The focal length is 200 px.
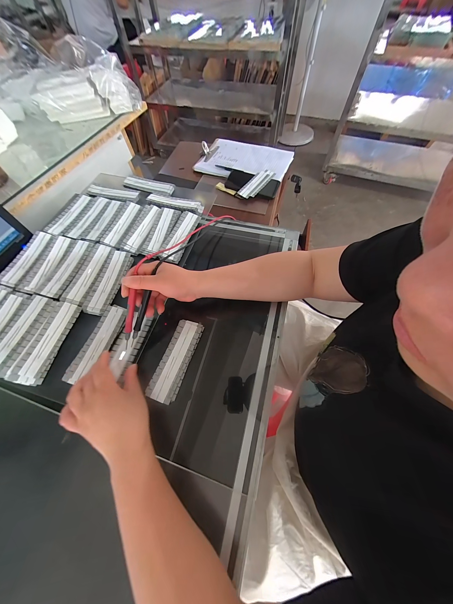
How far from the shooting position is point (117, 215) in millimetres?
465

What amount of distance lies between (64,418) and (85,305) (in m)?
0.183

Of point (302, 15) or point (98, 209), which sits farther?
point (302, 15)

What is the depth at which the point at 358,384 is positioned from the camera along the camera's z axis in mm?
243

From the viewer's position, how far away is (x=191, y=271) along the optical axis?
0.320 metres

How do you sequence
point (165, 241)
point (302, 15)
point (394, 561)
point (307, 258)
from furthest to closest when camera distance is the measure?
point (302, 15) → point (165, 241) → point (307, 258) → point (394, 561)

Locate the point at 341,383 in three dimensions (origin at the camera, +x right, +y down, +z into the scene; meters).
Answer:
(0.150, 0.106, 0.260)

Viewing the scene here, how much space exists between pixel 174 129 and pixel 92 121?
2.032m

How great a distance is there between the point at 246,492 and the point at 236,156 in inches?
36.88

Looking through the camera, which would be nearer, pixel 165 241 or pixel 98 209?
pixel 165 241

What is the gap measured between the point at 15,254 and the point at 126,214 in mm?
235

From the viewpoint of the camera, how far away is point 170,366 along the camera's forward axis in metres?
0.319

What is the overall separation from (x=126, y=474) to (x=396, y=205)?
232.8 centimetres

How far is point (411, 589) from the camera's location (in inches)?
4.24

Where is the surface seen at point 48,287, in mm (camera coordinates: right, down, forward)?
(-332, -27, 374)

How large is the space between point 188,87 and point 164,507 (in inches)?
116.64

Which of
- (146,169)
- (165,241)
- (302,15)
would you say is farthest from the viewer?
(146,169)

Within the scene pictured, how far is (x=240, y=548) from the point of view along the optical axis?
0.227 m

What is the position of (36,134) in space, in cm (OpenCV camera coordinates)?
(-59.9, -52.8, 63.3)

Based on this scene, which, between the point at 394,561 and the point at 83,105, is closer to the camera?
the point at 394,561

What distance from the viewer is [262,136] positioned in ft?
6.868

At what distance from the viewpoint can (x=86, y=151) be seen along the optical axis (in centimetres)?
53.7

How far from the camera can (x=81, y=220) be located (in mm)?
465
